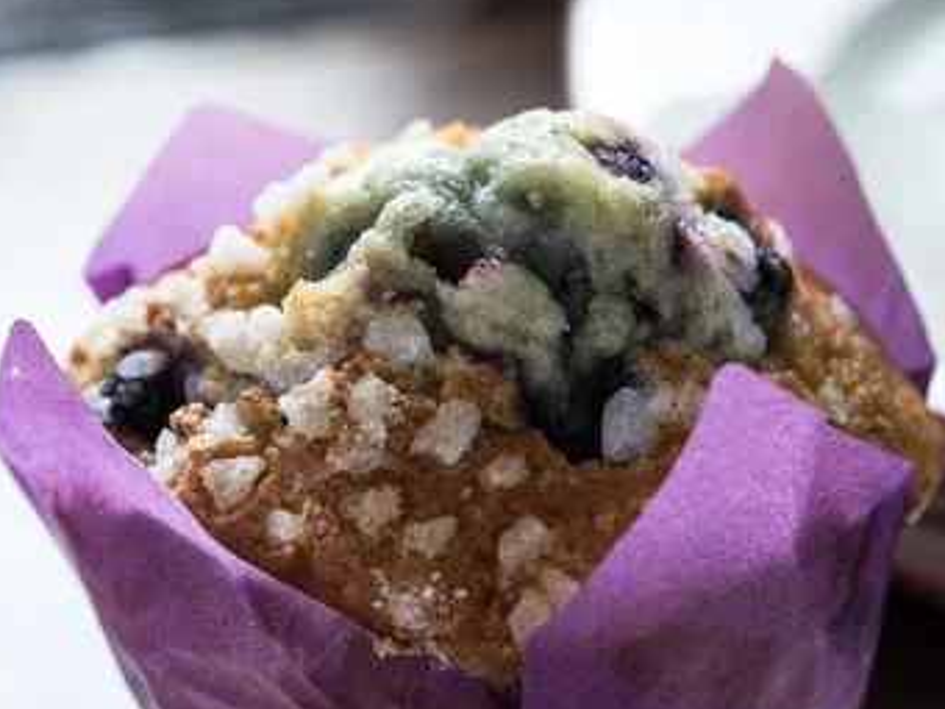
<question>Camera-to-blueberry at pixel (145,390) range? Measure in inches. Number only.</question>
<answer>12.2</answer>
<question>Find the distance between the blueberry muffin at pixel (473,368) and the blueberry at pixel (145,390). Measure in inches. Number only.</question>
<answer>1.2</answer>
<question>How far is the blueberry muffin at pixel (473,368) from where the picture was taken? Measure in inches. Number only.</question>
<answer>11.7</answer>
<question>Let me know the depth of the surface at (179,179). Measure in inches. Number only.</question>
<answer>13.4</answer>
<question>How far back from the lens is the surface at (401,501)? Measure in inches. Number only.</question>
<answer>11.7</answer>
